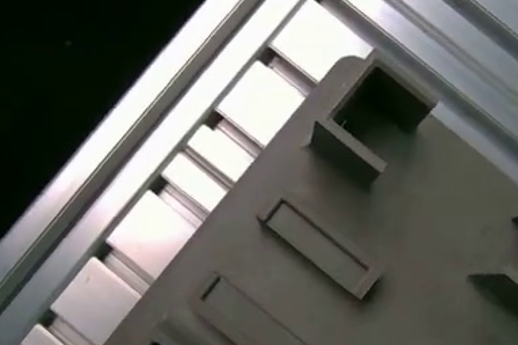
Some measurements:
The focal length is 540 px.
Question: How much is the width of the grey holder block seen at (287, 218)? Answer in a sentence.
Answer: Width-wise, the grey holder block seen at (287, 218) comes in at 0.7 inches.

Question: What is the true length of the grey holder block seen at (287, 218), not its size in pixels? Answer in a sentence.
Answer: A ruler laid along the grey holder block seen at (287, 218) would read about 2.2 inches.

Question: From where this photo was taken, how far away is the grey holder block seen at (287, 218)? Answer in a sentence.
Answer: Along the camera's viewing axis, the grey holder block seen at (287, 218) is 9.2 inches out.

